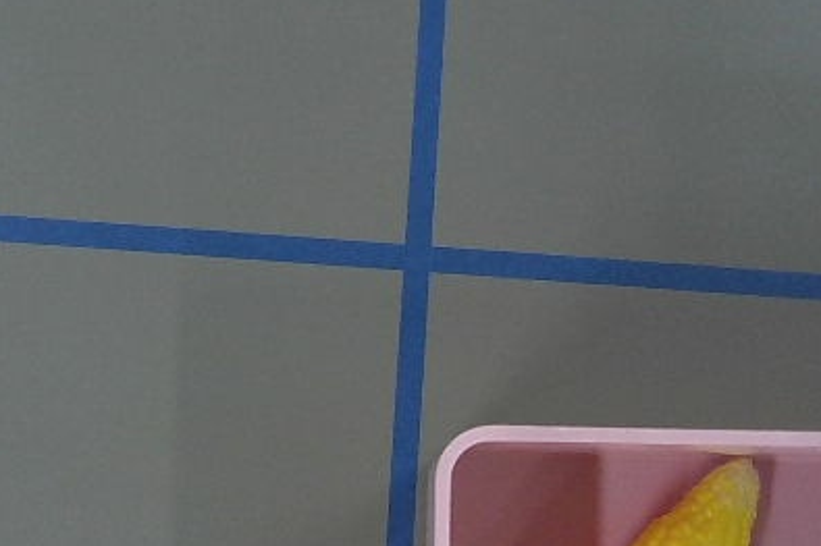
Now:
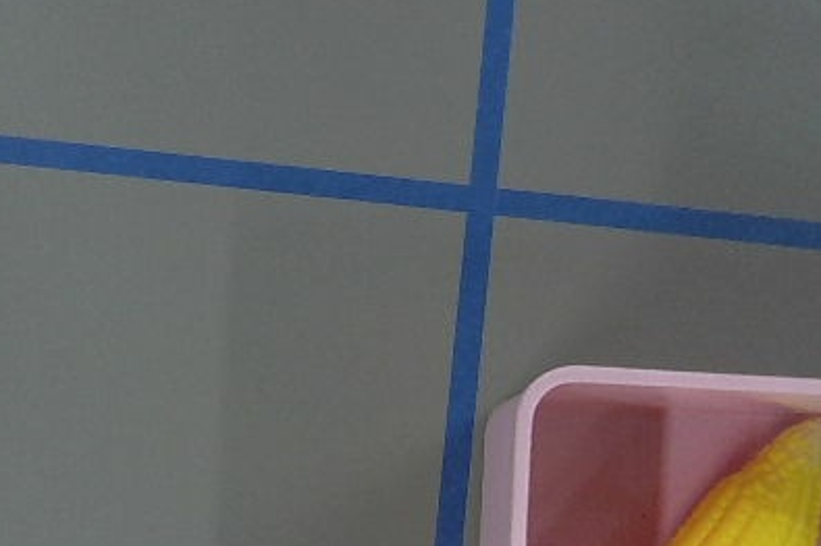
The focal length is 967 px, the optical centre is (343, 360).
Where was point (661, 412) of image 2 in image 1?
[597, 456]
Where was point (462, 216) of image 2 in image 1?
[398, 274]
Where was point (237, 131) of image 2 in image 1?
[182, 201]
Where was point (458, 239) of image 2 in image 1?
[395, 296]
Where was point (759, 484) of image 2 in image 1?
[686, 525]
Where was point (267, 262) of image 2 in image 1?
[213, 325]
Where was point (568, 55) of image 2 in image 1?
[495, 117]
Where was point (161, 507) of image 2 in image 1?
out of view
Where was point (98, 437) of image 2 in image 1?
[56, 498]
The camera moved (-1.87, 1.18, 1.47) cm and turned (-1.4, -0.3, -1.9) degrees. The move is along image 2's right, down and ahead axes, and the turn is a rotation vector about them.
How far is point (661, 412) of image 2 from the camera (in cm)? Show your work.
Match in image 1: (597, 456)
Lens distortion: small
Without the rotation = (597, 456) rotated by (1.4, 0.3, 1.9) degrees = (599, 441)
Disparity in x = 599 − 661 = -62 px
Pixels from centre = 599 − 343 = 256 px
Depth = (focal length × move right − pixels from centre × move ahead) ÷ disparity = (967 × (-1.87) − 256 × 1.47) ÷ (-62) = (-1808.29 − 376.32) ÷ (-62) = -2184.61 ÷ (-62) = 35.2 cm
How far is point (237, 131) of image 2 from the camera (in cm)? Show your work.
Match in image 1: (182, 201)
Lens distortion: small
Without the rotation = (182, 201) rotated by (1.4, 0.3, 1.9) degrees = (192, 172)
Disparity in x = 192 − 237 = -45 px
Pixels from centre = 192 − 343 = -151 px
Depth = (focal length × move right − pixels from centre × move ahead) ÷ disparity = (967 × (-1.87) − (-151) × 1.47) ÷ (-45) = (-1808.29 − (-221.97)) ÷ (-45) = -1586.32 ÷ (-45) = 35.3 cm
